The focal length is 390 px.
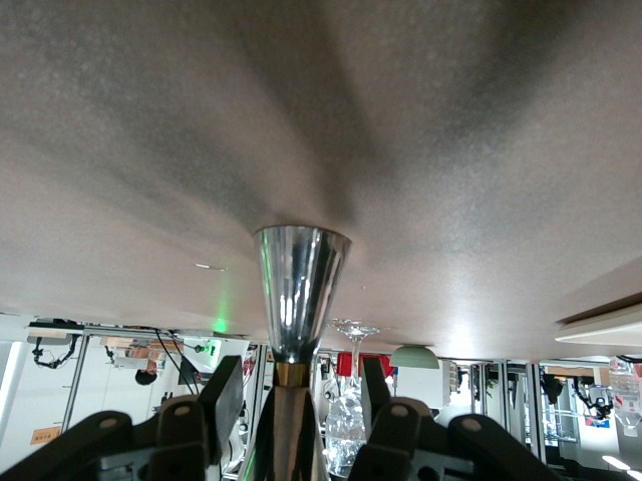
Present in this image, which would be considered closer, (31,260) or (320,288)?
(320,288)

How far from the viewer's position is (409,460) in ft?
0.29

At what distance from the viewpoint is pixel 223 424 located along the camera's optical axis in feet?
0.43

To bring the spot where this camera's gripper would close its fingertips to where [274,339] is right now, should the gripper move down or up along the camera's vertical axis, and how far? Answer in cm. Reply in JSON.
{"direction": "up", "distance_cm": 2.6}

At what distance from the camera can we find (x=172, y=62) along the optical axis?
66 millimetres

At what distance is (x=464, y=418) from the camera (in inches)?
4.29

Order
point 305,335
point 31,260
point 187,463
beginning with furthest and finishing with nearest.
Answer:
point 31,260
point 305,335
point 187,463

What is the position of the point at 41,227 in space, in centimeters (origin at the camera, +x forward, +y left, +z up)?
(17.0, 12.5, 0.7)

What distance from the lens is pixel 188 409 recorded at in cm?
11.6

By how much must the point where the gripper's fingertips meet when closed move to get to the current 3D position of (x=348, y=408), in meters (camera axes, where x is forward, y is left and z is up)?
(0.384, -0.045, -0.169)

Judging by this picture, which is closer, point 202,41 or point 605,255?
point 202,41

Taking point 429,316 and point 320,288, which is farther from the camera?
point 429,316

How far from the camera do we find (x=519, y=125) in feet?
0.25

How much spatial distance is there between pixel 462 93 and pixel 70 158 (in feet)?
0.32

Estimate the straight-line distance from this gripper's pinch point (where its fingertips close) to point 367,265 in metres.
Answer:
0.07

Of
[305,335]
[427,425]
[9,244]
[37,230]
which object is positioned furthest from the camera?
[9,244]

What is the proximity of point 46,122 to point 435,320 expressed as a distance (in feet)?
1.26

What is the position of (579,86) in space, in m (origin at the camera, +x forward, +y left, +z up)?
(0.065, -0.043, 0.027)

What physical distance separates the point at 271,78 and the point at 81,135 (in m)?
0.05

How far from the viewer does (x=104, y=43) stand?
6.3 cm

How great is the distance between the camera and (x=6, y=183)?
0.12 meters

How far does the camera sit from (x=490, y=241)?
14.6 cm

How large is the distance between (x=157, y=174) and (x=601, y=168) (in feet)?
0.37

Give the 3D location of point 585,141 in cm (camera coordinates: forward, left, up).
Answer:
(8.0, -5.4, 2.1)

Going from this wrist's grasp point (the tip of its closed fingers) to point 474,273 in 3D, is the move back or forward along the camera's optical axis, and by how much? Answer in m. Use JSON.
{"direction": "forward", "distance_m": 0.033}

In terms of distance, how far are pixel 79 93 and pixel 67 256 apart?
0.18 meters

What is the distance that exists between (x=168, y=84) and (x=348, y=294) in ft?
0.76
